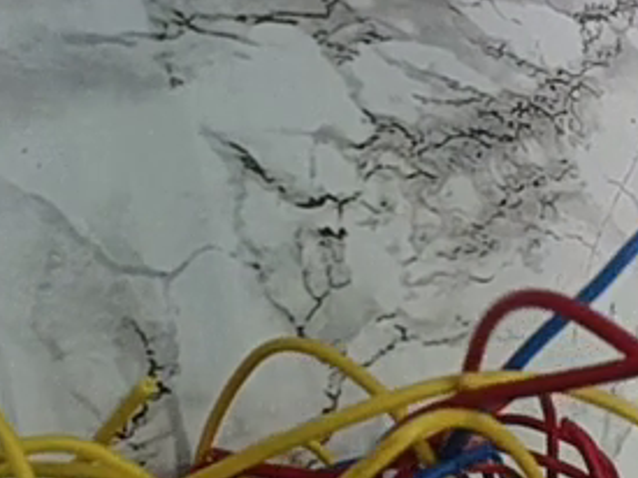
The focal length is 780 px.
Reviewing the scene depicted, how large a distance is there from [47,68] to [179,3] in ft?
0.114

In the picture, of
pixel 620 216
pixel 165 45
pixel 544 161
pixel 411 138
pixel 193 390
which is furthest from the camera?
pixel 620 216

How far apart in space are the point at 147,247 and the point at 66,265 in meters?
0.015

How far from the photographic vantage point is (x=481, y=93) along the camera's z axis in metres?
0.203

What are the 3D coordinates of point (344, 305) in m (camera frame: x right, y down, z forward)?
(0.005, 0.012, 0.145)

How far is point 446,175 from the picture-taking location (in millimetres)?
179

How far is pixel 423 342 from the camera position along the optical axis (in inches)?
6.11

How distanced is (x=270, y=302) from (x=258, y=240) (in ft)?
0.037

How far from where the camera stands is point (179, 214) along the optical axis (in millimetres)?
128

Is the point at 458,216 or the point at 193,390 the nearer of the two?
the point at 193,390

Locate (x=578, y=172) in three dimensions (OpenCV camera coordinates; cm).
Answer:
(7.7, -1.9, 22.4)

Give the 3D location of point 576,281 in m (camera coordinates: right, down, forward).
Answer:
(0.069, 0.012, 0.202)

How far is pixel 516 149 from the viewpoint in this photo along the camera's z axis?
8.06 inches

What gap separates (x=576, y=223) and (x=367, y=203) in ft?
0.270

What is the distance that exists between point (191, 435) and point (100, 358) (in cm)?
1.8

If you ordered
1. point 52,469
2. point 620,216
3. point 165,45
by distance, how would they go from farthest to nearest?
point 620,216, point 165,45, point 52,469

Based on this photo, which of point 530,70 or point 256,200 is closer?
point 256,200

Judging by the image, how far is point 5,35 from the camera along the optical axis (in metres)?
0.117

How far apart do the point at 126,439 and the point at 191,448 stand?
0.036 feet

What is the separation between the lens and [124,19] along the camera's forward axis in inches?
5.28

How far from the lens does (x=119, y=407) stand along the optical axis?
0.358 ft

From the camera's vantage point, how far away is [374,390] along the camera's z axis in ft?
0.419

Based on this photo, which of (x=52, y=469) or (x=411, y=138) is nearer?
(x=52, y=469)
